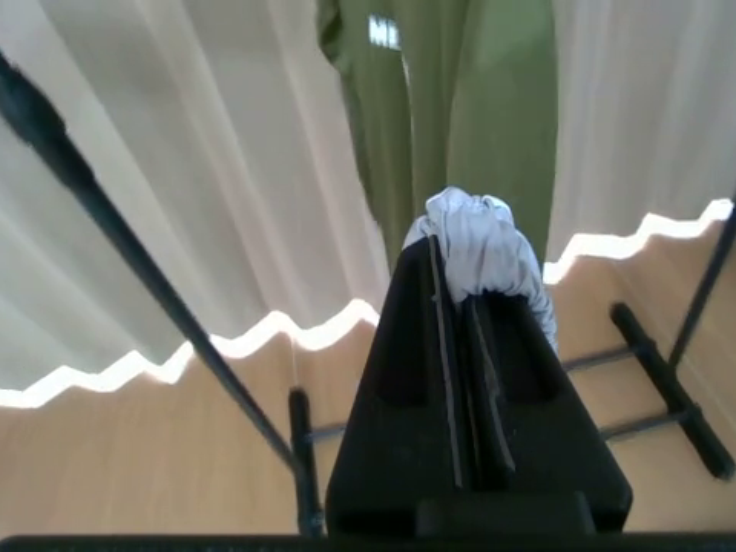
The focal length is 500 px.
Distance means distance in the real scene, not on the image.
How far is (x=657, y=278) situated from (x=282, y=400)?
2.830 feet

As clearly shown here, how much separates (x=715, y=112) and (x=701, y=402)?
550mm

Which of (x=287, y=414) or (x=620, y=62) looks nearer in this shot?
(x=620, y=62)

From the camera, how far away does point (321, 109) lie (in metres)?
0.755

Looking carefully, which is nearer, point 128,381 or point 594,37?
point 594,37

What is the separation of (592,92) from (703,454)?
65.4 cm

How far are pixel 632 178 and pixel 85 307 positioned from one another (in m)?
1.110

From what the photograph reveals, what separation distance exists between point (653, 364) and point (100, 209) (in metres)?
0.932

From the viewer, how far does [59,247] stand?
2.853 feet

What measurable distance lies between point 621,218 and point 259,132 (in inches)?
30.76

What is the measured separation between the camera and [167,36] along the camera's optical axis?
2.156 feet

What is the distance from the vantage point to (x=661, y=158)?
945 millimetres

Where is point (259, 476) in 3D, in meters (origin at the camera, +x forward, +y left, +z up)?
(0.953, 0.203, -0.380)

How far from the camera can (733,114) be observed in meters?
0.892

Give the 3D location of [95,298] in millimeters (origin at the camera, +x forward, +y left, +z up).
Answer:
(968, 508, -42)

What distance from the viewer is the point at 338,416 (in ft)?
3.294

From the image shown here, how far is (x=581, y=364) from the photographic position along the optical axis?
956 millimetres

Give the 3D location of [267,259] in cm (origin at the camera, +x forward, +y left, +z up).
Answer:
(97.3, 19.0, 3.0)

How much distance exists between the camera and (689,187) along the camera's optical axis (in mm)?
1008

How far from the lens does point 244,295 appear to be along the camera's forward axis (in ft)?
3.410
